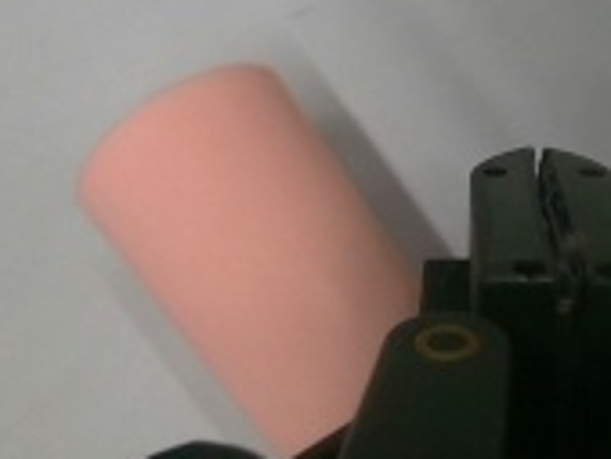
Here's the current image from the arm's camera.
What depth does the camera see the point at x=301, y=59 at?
It's about 12.6 centimeters away.
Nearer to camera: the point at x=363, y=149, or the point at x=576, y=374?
It looks like the point at x=576, y=374 is nearer.
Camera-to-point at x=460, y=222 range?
Somewhere near 11.8 centimeters.
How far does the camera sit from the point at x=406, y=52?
12.4 centimeters from the camera.
